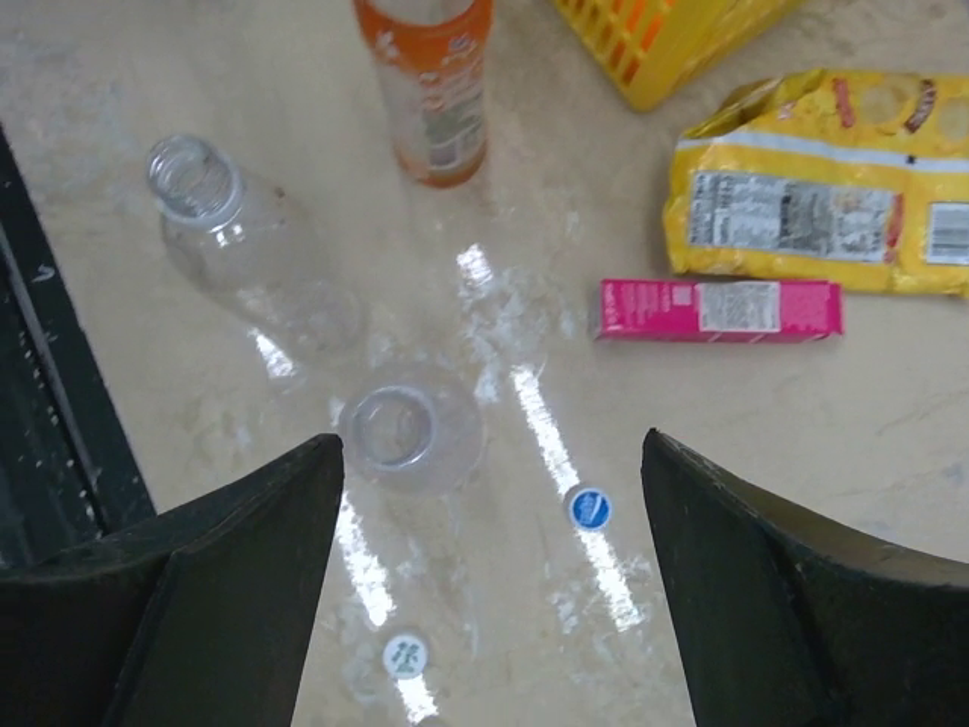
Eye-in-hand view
### Roughly how long would you say the pink packet is? (Unit: mm)
170 mm

### Is the breadth of the pink packet smaller than 21 mm?
No

### How far would I have to move to get from the blue bottle cap at (591,506) to the yellow snack bag at (828,174) in a straight line? (Unit: mm)
281 mm

### What is the depth value of the blue bottle cap at (591,506)? (Unit: mm)
398 mm

### What's the blue bottle cap at (591,506)'s width? (Unit: mm)
27 mm

